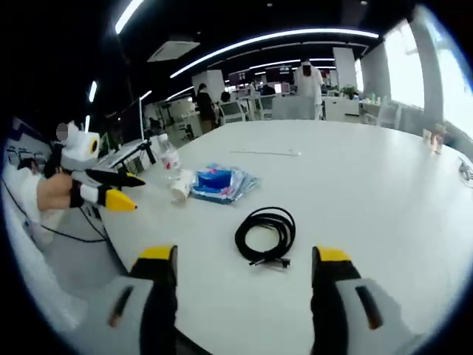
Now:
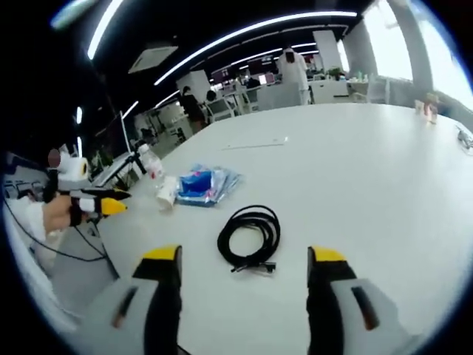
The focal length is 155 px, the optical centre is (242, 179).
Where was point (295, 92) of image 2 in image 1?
[310, 106]
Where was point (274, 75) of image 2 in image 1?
[290, 86]
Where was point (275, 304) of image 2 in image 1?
[288, 297]
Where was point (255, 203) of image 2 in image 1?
[273, 204]
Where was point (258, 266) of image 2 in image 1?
[274, 261]
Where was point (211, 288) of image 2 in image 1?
[226, 280]
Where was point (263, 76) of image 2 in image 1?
[279, 85]
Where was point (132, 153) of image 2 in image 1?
[145, 141]
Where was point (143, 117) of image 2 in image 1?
[154, 107]
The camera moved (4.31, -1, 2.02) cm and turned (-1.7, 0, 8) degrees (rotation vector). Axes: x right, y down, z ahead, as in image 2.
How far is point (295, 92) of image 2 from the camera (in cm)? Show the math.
Same point in image 1: (310, 106)
Lens distortion: too large to triangulate
Estimated depth ≈ 110.1 cm
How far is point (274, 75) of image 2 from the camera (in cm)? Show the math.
Same point in image 1: (290, 86)
Lens distortion: too large to triangulate
Estimated depth ≈ 269.5 cm
